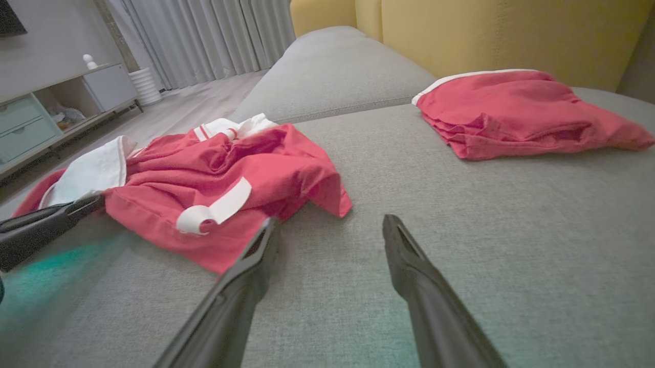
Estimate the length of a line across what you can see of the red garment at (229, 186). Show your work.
Physical span ≈ 16.9 cm
Edge pixels: (134, 231), (317, 146)
Span in the image = √((317 − 134)² + (231 − 146)²) = 202 px
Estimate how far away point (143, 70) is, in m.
2.64
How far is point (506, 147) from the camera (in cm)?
21.7
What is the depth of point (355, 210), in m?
0.20
